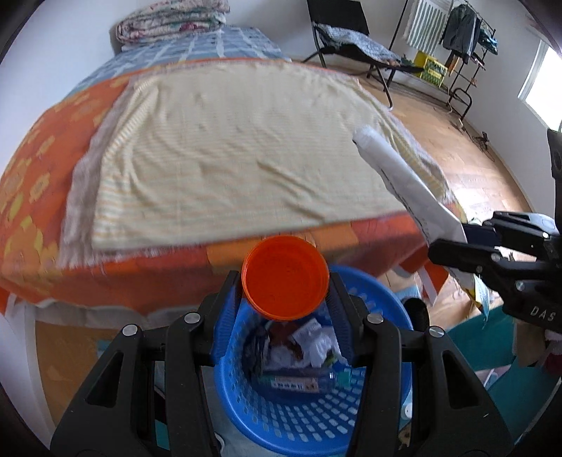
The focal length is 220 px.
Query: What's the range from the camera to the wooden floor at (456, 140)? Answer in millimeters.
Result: The depth is 1306 mm.
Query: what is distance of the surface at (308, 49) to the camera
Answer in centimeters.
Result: Its depth is about 146.0 cm.
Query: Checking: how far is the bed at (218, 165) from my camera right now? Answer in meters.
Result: It's about 0.243 m away.
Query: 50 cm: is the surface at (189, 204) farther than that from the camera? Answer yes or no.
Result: no
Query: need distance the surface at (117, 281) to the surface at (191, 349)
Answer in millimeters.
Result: roughly 183 mm
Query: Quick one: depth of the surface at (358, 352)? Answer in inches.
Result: About 2.6 in from the camera.
